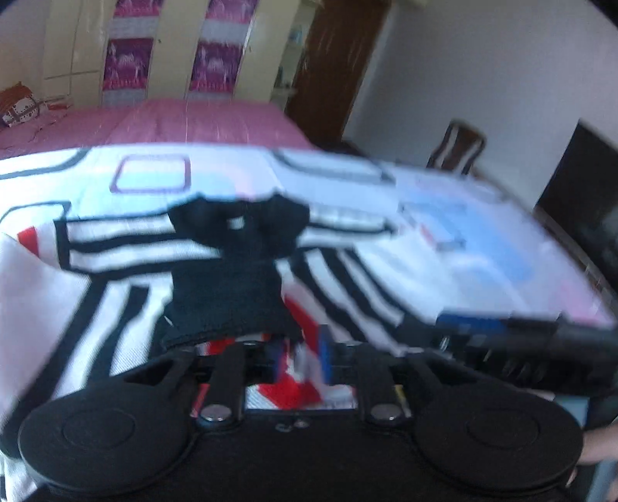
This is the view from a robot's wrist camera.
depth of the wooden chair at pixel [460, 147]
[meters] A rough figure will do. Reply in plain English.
That's 2.1 m.
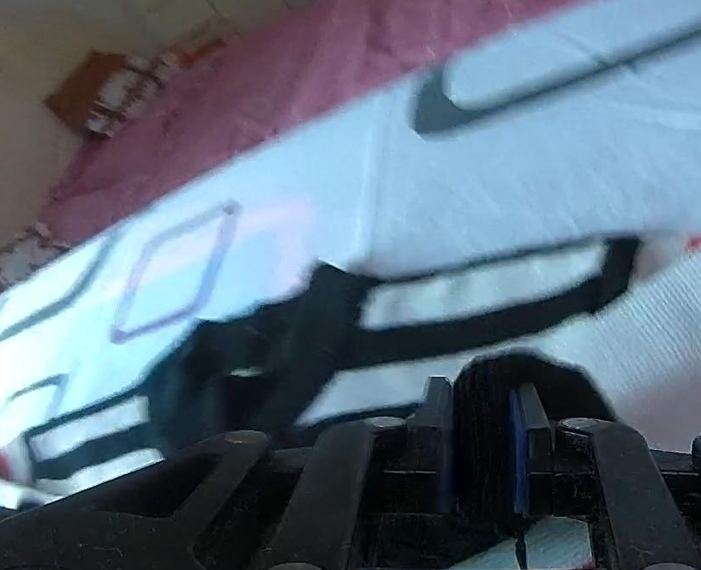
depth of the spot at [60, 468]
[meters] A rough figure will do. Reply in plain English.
That's 0.4 m.
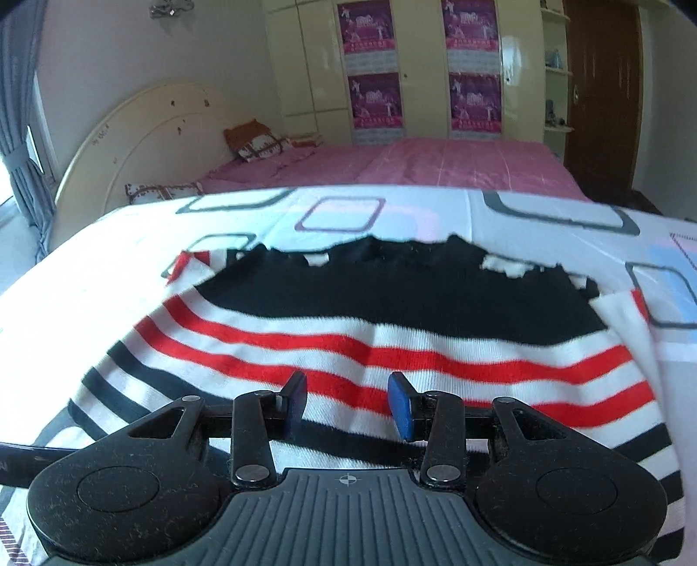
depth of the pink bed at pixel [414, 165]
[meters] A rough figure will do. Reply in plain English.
That's 1.3 m.
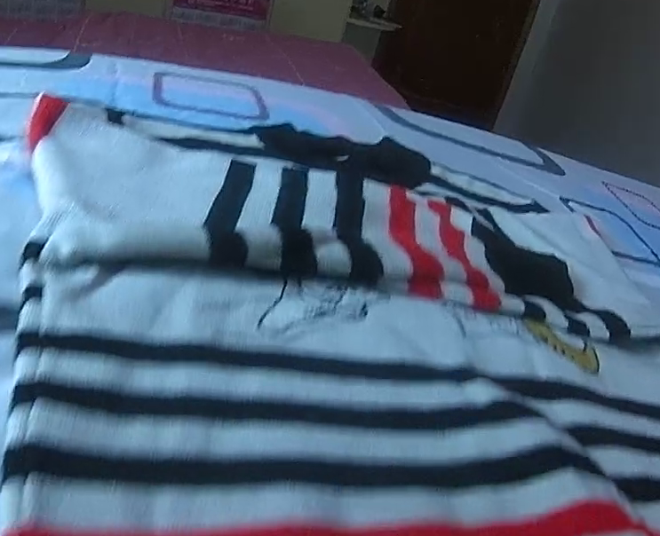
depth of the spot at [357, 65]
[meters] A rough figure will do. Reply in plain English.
That's 2.1 m.
